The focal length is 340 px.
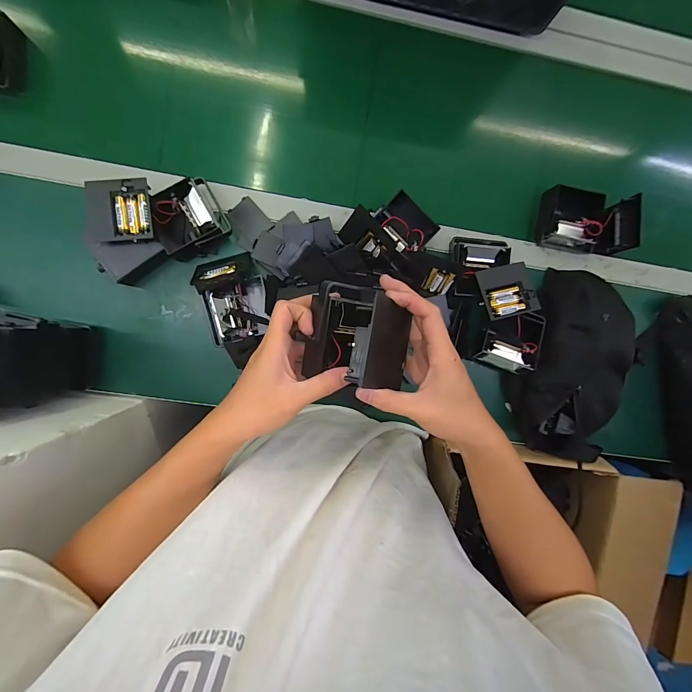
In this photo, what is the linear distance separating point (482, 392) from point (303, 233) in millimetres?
399

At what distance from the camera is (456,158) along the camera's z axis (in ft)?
2.367

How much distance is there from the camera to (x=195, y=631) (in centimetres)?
18.4

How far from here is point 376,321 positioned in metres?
0.275

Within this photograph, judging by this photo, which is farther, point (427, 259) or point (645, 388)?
point (645, 388)

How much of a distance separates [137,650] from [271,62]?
1159 millimetres

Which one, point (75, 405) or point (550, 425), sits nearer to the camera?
point (75, 405)

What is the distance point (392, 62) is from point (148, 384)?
77.8cm

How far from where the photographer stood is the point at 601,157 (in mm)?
592

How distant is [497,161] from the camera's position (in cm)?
65.0

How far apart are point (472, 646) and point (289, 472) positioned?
0.596 ft

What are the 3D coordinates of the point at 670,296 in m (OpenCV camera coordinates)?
(0.570, -0.086, 0.601)

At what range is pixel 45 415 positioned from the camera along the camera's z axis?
0.417m

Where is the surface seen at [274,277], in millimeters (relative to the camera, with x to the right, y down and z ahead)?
(-106, -103, 514)

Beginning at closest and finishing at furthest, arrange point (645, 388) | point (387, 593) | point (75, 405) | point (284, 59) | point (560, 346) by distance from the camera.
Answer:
point (387, 593)
point (75, 405)
point (560, 346)
point (645, 388)
point (284, 59)

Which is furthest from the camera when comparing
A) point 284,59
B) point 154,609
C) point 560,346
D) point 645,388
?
point 284,59

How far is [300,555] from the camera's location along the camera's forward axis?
23.5 cm

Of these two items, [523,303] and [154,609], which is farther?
[523,303]

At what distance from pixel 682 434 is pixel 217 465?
0.778 meters

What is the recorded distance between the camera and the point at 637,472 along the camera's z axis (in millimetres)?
702

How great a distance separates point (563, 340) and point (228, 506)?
0.509 m

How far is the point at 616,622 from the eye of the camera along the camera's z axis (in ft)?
0.941

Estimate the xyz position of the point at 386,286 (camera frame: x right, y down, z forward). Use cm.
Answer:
(3.8, -5.6, 32.2)
